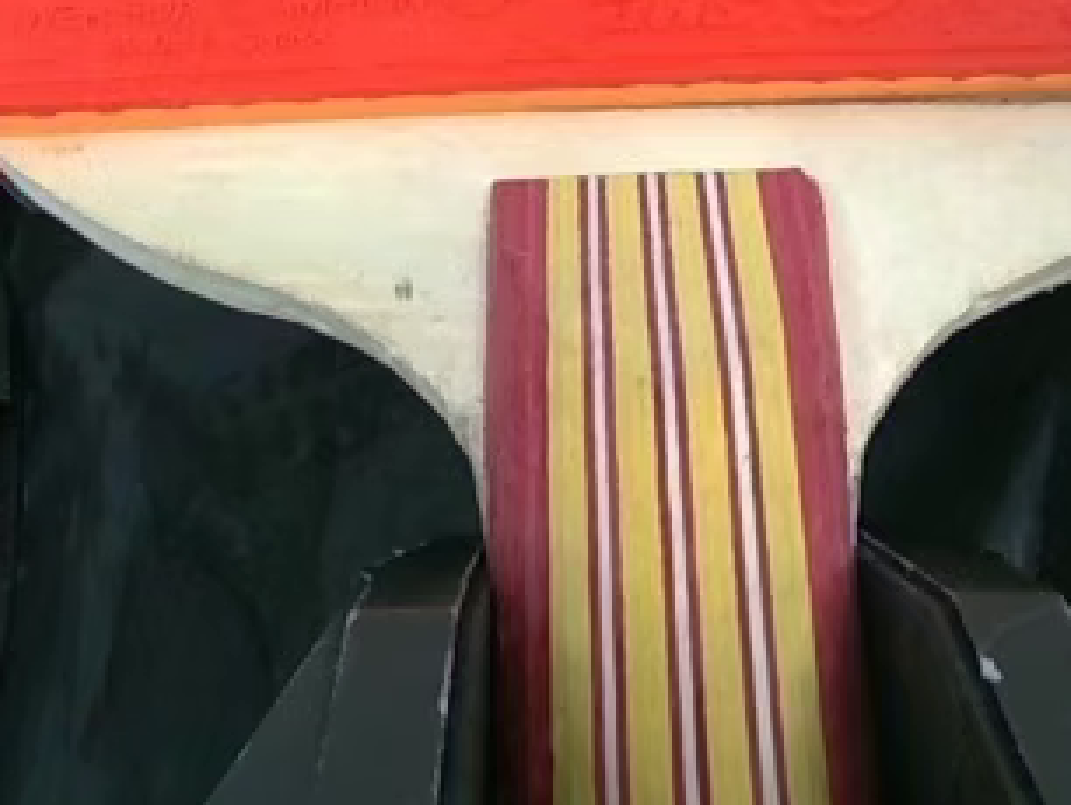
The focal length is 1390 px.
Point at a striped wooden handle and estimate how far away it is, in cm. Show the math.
Pixel: (670, 495)
Opposite edges: (506, 724), (866, 705)
Size in the image = sqrt((866 - 506)^2 + (724 - 705)^2) = 361 px
Physical size ≈ 2.2 cm
Depth = focal length * physical size / size in the image = 1390 * 2.2 / 361 = 8.5 cm
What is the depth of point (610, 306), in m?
0.097
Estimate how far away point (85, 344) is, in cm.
15.0
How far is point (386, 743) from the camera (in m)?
0.067
